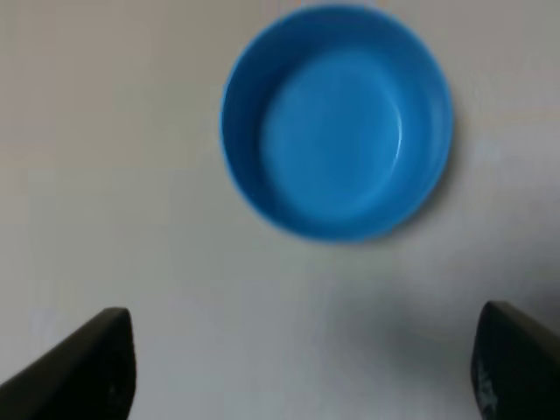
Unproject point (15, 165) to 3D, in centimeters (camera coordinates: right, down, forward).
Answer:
(-15.4, -2.7, 30.6)

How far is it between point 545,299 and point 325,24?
20.0 centimetres

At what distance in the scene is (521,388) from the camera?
3.95 inches

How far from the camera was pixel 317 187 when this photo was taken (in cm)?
29.8

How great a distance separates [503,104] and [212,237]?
18.9 centimetres

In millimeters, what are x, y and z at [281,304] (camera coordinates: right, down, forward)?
(-2, 53, 309)

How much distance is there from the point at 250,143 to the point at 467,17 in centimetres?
14.9

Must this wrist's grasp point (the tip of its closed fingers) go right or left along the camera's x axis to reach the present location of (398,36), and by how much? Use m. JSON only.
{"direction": "right", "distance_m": 0.054}

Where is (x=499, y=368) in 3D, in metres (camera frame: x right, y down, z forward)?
(0.044, 0.032, 0.109)

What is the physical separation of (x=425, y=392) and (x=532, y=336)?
226 mm

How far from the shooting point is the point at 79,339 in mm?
105

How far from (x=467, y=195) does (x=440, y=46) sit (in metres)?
0.089

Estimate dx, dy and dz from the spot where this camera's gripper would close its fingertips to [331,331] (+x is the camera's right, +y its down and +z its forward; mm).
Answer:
(24, 38, 185)

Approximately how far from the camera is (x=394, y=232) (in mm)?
312

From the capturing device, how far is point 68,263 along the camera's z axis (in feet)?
1.004

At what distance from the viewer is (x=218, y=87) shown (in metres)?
0.310

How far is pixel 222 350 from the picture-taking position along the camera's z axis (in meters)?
0.307

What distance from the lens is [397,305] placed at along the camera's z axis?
1.018 ft

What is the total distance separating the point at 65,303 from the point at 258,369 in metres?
0.117

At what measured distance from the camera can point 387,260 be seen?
0.311m

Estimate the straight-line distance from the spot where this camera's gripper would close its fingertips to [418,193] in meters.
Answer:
0.170

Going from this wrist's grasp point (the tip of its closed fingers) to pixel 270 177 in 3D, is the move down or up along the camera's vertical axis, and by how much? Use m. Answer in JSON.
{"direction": "up", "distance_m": 0.050}
